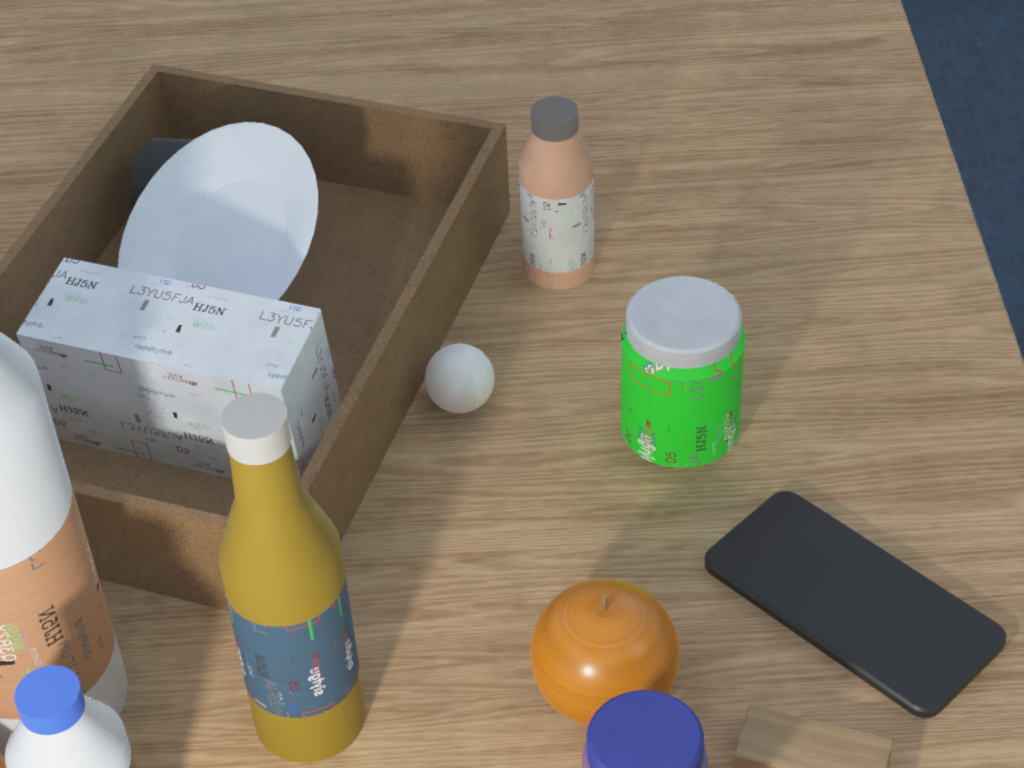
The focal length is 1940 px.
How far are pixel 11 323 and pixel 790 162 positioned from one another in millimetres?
545

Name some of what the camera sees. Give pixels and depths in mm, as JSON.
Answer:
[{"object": "plate", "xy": [227, 213], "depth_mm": 1243}, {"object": "phone", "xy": [856, 603], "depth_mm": 1075}]

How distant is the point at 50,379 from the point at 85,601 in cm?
20.7

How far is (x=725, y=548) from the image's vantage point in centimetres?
110.7

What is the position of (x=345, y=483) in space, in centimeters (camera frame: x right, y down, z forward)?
(-9.6, 5.7, 111.9)

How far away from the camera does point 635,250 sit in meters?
1.307

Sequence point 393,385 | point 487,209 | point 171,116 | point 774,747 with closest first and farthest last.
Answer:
point 774,747 → point 393,385 → point 487,209 → point 171,116

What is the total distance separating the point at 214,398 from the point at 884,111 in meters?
0.571

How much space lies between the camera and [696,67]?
1.454 metres

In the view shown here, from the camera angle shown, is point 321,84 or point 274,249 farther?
point 321,84

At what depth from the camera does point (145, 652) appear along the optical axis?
1080 mm

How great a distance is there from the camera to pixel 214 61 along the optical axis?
1.483 metres

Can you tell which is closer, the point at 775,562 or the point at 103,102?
the point at 775,562

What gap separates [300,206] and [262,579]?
0.346 metres

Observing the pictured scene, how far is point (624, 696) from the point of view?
92.6 centimetres

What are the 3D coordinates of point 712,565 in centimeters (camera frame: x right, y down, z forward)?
(11.4, 10.3, 109.8)

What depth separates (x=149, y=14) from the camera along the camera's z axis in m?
1.532

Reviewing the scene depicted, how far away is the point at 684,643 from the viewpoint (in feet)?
3.510
